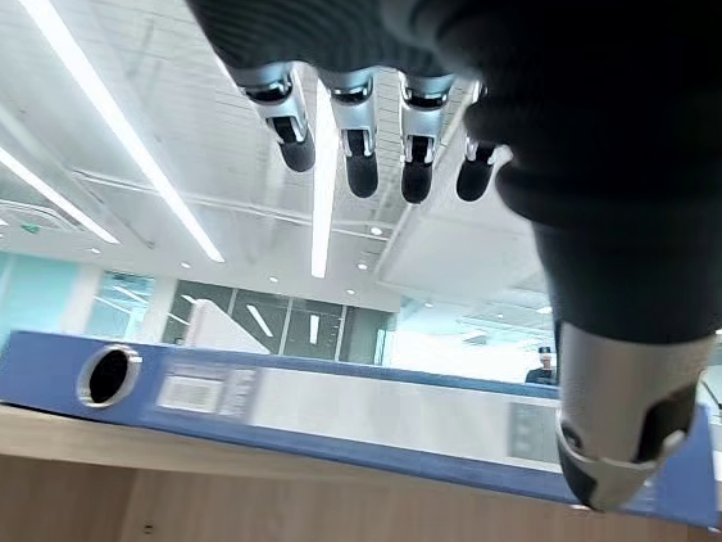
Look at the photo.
(1) between pixel column 632, row 445 and pixel column 103, row 366 which is further from camera
A: pixel column 632, row 445
B: pixel column 103, row 366
Solution: B
(2) How far is it from pixel column 688, row 447 over to pixel column 285, row 109?
A: 13.7 centimetres
B: 37.7 centimetres
C: 27.0 centimetres
D: 19.2 centimetres
Solution: D
(3) Which one is less deep in the scene, pixel column 339, row 62 or pixel column 667, row 488?
A: pixel column 667, row 488
B: pixel column 339, row 62
Solution: B
(4) Say the depth of pixel column 688, row 447.
A: 13.6 centimetres
B: 28.8 centimetres
Solution: A
(5) Range to pixel column 590, row 450?
A: 7.6 centimetres
B: 15.9 centimetres
Solution: A
(6) how far is it pixel column 103, row 366 to pixel column 590, row 450
A: 47.3 centimetres
B: 68.2 centimetres
C: 22.8 centimetres
D: 32.9 centimetres
Solution: C
(7) How far does the camera sit from pixel column 285, row 109?
A: 9.6 centimetres
B: 15.5 centimetres
C: 6.0 centimetres
Solution: B
